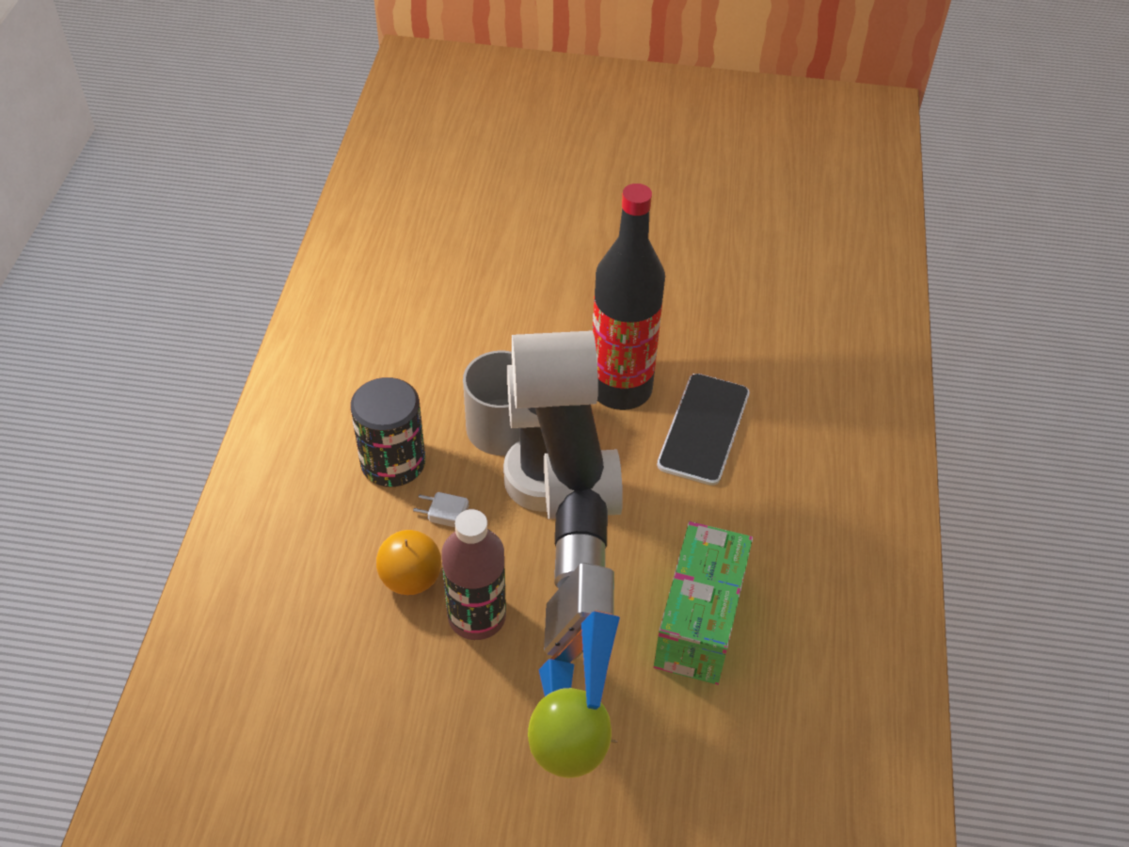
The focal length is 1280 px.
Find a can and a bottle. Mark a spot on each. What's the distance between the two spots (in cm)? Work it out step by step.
Can: pixel (389, 431), depth ≈ 135.3 cm
Bottle: pixel (474, 578), depth ≈ 122.4 cm
Offset across the image ≈ 17.2 cm
Depth offset = 135.3 − 122.4 = 12.9 cm
Straight-line distance = √(offset across the image² + depth offset²) = √(17.2² + 12.9²) = 21.5 cm
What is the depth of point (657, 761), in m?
1.24
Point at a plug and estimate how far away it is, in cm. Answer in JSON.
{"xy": [444, 508], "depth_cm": 139.9}
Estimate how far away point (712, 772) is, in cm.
123.0
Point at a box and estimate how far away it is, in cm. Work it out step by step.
Pixel: (702, 602)
Edge pixels: (684, 674), (719, 529)
Size in the image = √((719 − 684)² + (674 − 529)²) = 149 px
Actual size ≈ 15.1 cm
Depth = focal length × actual size / size in the image = 1280 × 15.1 / 149 = 129.7 cm
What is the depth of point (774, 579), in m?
1.37
